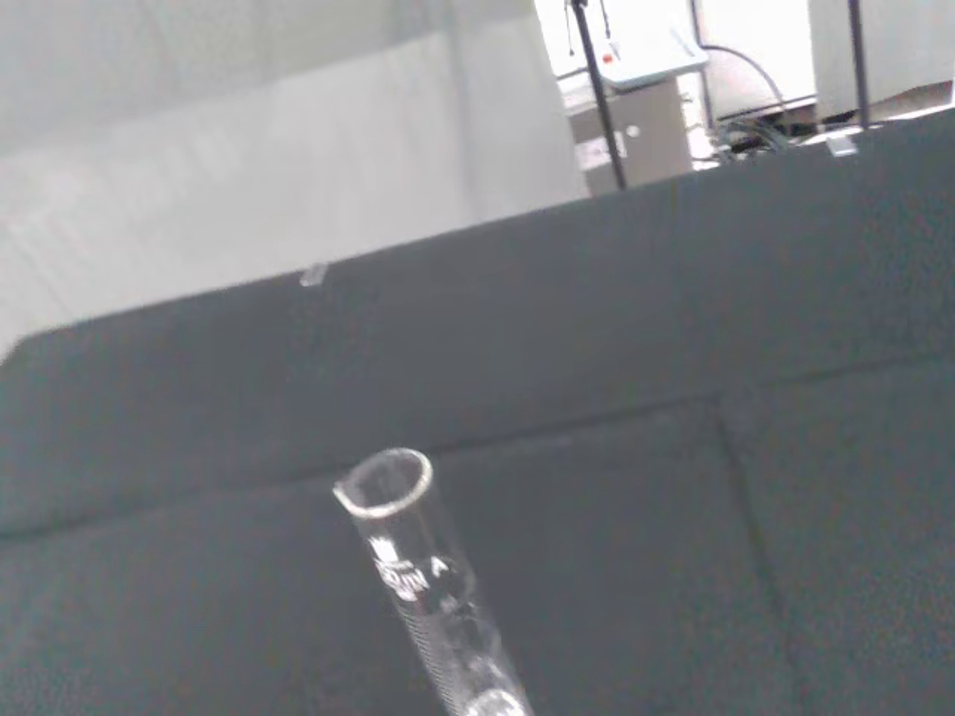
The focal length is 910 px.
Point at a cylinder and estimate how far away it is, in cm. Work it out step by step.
Location: (390, 492)
Edges: (398, 613), (474, 574)
Size in pixels = √((474 - 398)² + (613 - 574)²) = 85 px
Physical size ≈ 2.6 cm
Depth = focal length × physical size / size in pixels = 910 × 2.6 / 85 = 27.8 cm
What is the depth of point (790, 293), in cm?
64.3
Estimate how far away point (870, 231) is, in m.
0.678
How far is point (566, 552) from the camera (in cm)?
49.9
